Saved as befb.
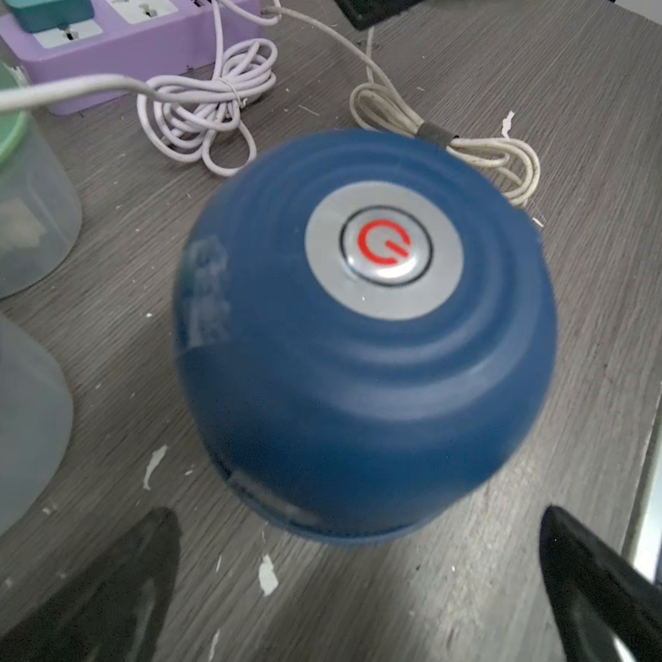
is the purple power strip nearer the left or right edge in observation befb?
left
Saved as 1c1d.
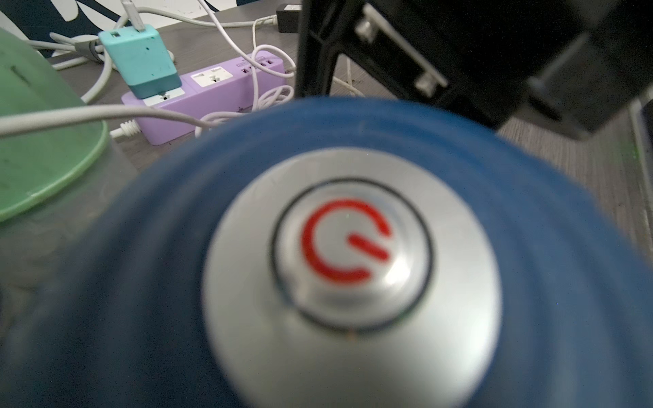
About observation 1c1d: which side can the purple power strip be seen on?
left
